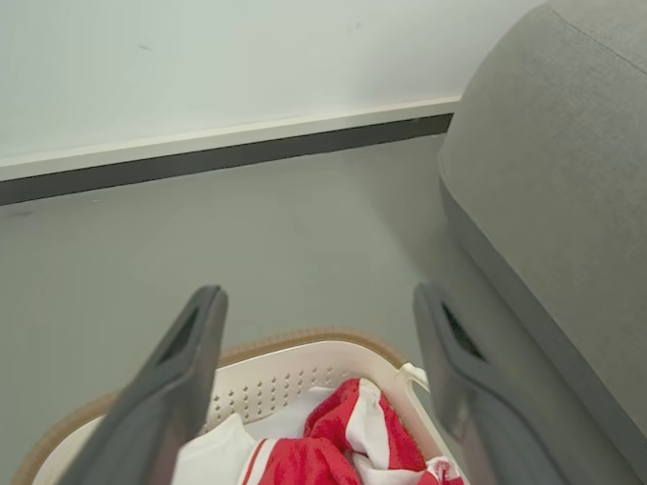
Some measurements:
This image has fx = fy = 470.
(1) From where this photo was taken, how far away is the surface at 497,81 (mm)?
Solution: Close to 499 mm.
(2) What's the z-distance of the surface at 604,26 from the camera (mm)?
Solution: Approximately 428 mm.
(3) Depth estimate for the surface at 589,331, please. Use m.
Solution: I'd estimate 0.440 m.
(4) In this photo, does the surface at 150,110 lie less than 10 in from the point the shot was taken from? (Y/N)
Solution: N.
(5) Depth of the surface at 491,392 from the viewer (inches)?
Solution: 3.0 in, roughly.
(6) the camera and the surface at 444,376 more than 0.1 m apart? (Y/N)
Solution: N.
